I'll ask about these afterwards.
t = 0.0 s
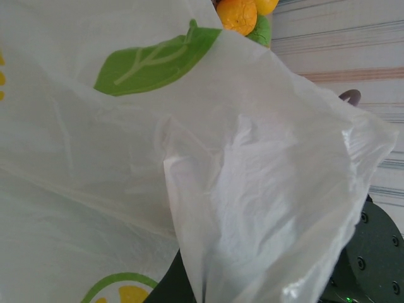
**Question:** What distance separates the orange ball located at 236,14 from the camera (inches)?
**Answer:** approximately 15.1in

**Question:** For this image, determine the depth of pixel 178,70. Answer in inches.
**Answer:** approximately 10.1in

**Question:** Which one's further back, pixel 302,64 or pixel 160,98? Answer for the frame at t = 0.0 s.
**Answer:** pixel 302,64

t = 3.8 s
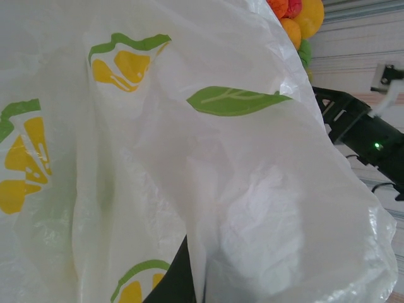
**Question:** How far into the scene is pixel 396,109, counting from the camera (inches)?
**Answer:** approximately 24.4in

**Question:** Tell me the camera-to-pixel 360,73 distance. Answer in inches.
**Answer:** approximately 25.9in

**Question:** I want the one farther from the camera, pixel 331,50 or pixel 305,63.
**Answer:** pixel 331,50

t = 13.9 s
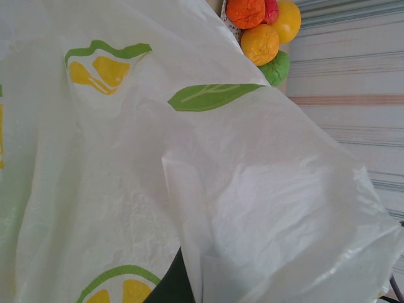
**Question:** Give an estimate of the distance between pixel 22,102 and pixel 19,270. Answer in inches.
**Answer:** approximately 4.6in

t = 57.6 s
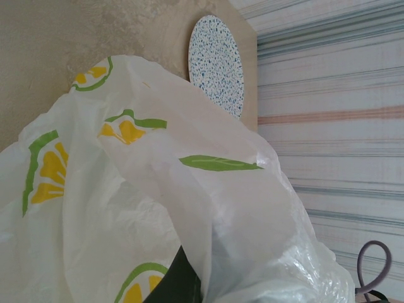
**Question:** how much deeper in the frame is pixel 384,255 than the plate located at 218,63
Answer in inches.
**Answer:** approximately 5.1in

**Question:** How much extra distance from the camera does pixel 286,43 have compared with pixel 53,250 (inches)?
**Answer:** approximately 22.1in

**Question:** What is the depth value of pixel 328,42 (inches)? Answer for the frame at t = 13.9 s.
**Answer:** approximately 27.5in

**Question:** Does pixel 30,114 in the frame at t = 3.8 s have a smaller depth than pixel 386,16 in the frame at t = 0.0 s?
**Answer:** yep

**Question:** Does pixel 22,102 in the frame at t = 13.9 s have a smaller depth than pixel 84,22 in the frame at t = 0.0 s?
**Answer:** yep

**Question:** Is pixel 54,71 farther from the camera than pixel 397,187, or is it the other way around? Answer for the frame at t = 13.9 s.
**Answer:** pixel 397,187

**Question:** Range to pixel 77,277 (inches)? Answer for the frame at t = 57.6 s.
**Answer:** approximately 8.3in

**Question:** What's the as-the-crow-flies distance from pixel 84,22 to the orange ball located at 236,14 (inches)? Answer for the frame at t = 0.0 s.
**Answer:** approximately 9.6in

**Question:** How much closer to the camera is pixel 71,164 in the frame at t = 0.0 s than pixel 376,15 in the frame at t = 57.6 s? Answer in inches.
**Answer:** 16.9in

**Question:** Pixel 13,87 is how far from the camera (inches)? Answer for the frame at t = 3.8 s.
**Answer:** approximately 6.2in

